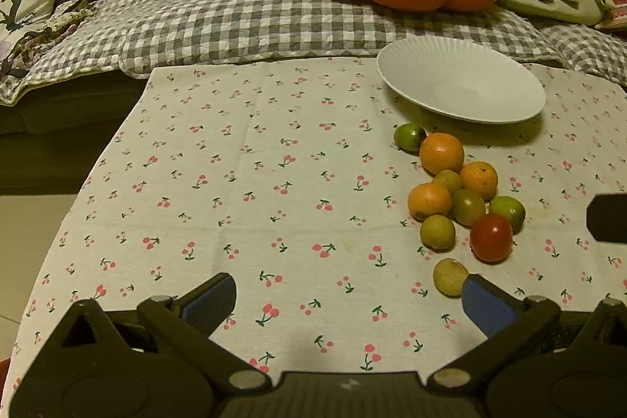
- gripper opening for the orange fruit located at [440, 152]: 4.1 cm
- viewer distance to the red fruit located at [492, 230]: 24.2 cm
